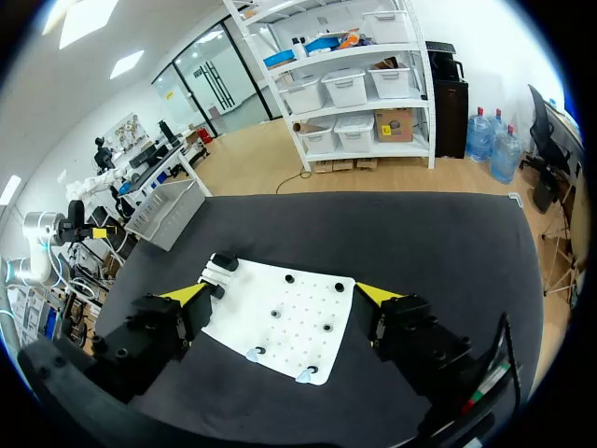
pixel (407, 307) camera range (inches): 2.6
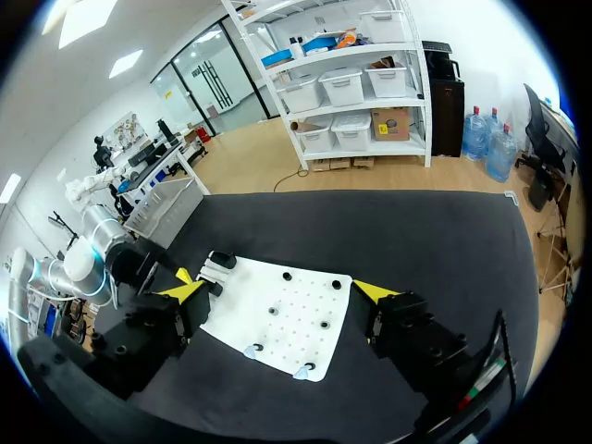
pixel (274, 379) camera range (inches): 7.8
